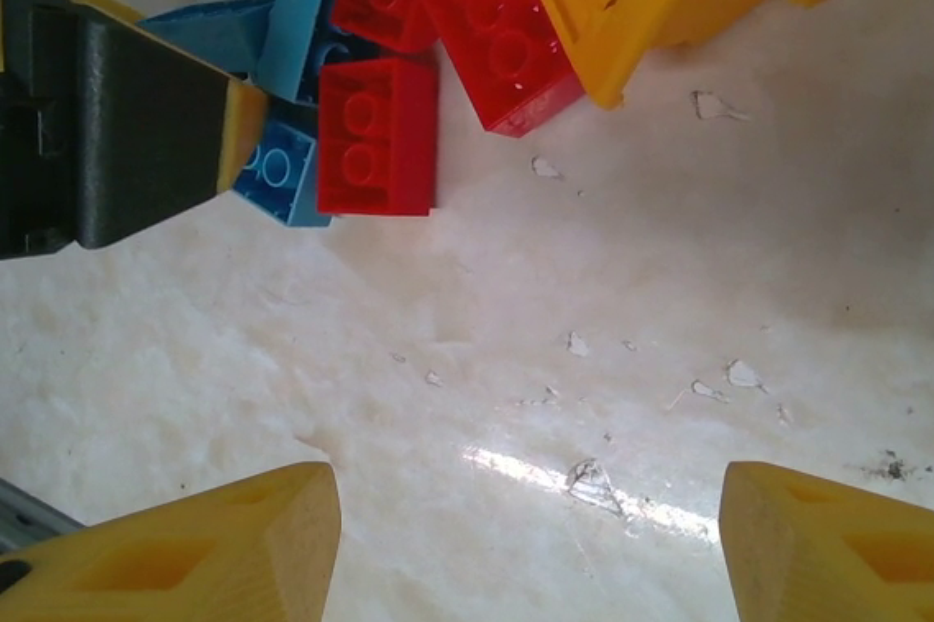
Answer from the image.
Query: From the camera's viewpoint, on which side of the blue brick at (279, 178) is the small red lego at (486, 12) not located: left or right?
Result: Left.
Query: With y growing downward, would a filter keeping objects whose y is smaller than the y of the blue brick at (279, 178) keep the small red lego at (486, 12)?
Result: Yes.
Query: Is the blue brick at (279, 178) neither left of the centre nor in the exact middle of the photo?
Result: No.
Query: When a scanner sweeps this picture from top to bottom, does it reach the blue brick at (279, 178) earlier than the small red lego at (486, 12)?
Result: No.
